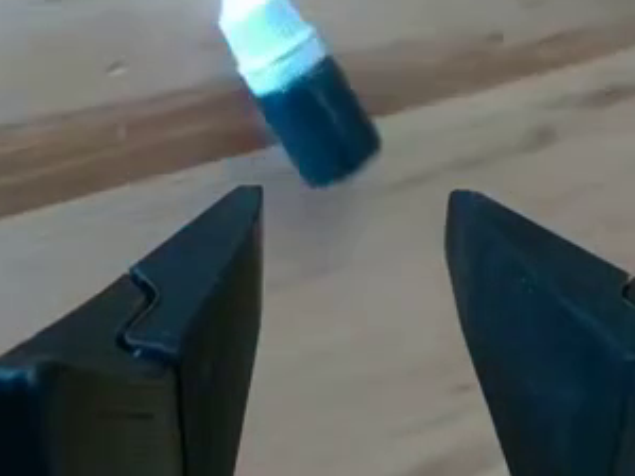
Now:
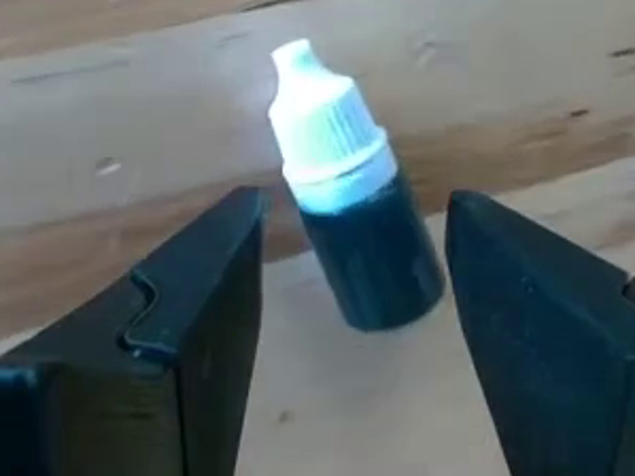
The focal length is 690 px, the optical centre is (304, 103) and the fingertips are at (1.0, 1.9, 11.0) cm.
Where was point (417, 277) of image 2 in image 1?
[349, 138]
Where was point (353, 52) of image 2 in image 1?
out of view
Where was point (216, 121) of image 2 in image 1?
[199, 35]
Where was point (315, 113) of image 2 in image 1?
[252, 15]
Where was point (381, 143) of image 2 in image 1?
[309, 33]
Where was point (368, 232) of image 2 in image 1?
[307, 102]
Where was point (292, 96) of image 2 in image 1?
[233, 4]
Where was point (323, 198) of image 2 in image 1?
[267, 81]
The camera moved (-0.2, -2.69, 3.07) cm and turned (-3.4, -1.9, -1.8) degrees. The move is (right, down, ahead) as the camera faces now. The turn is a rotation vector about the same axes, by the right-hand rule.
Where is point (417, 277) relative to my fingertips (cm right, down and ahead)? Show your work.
In image 1: (349, 138)
Lens distortion: small
With the camera's turn undone = (349, 138) rotated by (3.4, 1.9, 1.8) degrees = (371, 99)
Disparity in y = 99 - 277 = -178 px
Pixels from centre = 99 - 103 = -4 px
Depth = (focal length * move down - pixels from centre * move ahead) / disparity = (690 * (-2.69) - (-4) * 3.07) / (-178) = (-1856.1 - (-12.28)) / (-178) = -1843.82 / (-178) = 10.4 cm
Right of the camera = (x - centre x) * depth / focal length = (417 - 304) * 10.4 / 690 = 1.7 cm
Down from the camera = (y - centre y) * depth / focal length = (277 - 103) * 10.4 / 690 = 2.6 cm
From the fingertips = (right, down, depth) - fingertips = (1.7, 2.6, 10.4) - (1.0, 1.9, 11.0) = (0.7, 0.7, -0.6) cm
Would the fingertips close on that exact spot? yes
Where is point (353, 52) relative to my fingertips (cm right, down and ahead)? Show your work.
In image 1: out of view, so can't triangulate
Estimated depth ~ 12.2 cm
Right of the camera = (x - centre x) * depth / focal length = (353 - 304) * 12.2 / 690 = 0.9 cm
Down from the camera = (y - centre y) * depth / focal length = (52 - 103) * 12.2 / 690 = -0.9 cm
From the fingertips = (right, down, depth) - fingertips = (0.9, -0.9, 12.2) - (1.0, 1.9, 11.0) = (-0.1, -2.8, 1.2) cm
Would the fingertips close on that exact spot? no
